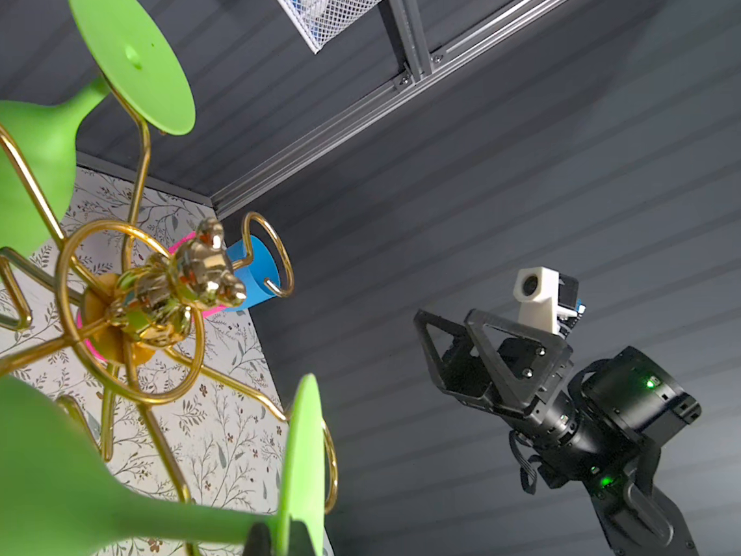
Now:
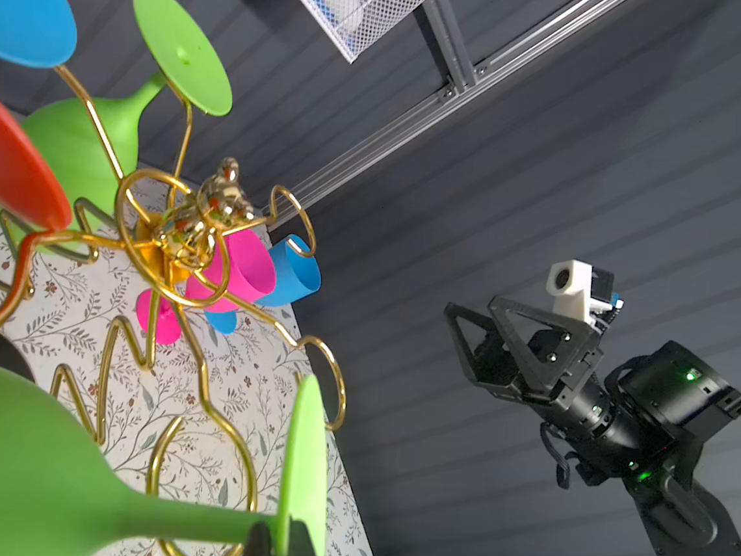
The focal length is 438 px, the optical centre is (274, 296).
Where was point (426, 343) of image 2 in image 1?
[383, 336]
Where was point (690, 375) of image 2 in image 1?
[650, 383]
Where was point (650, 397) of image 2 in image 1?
[612, 403]
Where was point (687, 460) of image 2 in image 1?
[647, 466]
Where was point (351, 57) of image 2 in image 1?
[316, 47]
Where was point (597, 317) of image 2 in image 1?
[561, 323]
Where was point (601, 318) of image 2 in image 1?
[565, 324]
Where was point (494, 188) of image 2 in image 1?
[450, 180]
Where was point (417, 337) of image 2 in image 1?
[375, 331]
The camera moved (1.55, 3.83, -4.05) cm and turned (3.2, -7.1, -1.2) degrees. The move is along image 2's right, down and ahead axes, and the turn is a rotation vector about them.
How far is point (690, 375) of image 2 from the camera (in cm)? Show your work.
Same point in image 1: (650, 383)
Lens distortion: small
Corrected for the turn = (650, 383) rotated by (-3.2, 7.1, 1.2) degrees = (760, 431)
Disparity in x = 760 - 690 = 70 px
Pixels from centre = 760 - 274 = 486 px
Depth = (focal length · move right - pixels from centre · move ahead) / disparity = (438 · 1.55 - 486 · (-4.05)) / 70 = (678.9 - (-1968.3)) / 70 = 2647.2 / 70 = 37.8 cm
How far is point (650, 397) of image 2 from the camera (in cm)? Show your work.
Same point in image 1: (612, 403)
Lens distortion: small, but non-square pixels can throw off triangulation
Estimated depth ≈ 38.7 cm
